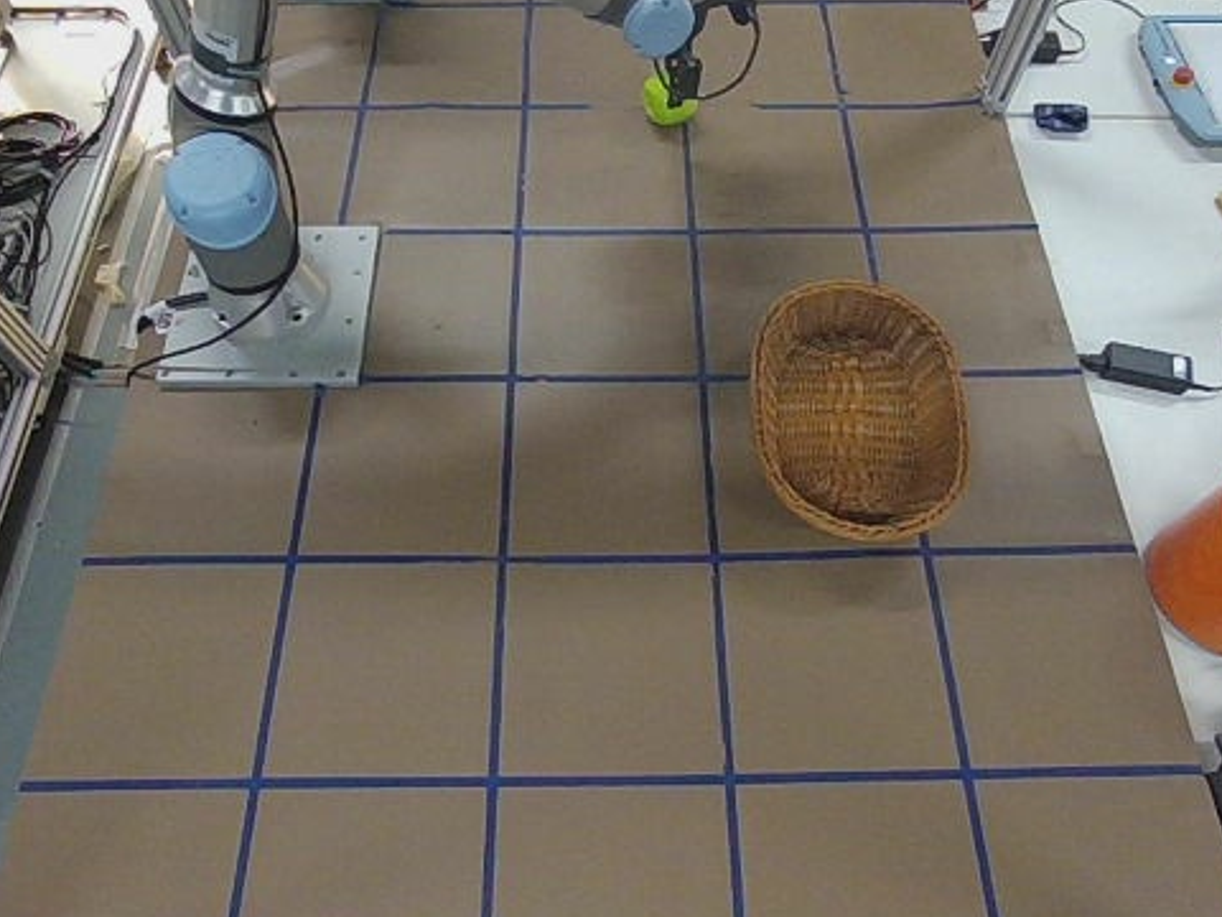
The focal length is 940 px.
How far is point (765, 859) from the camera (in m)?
0.910
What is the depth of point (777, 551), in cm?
106.6
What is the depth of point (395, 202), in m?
1.325
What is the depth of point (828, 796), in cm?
93.6
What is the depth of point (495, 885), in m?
0.900
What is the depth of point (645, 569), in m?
1.058
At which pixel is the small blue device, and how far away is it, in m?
(1057, 118), 1.495 m
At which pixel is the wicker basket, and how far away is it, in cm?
(861, 401), 114.1 cm
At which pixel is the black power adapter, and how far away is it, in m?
(1116, 362), 1.257 m
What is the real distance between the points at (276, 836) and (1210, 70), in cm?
173.9
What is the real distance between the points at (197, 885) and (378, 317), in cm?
67.6
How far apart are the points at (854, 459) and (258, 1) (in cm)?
82.1
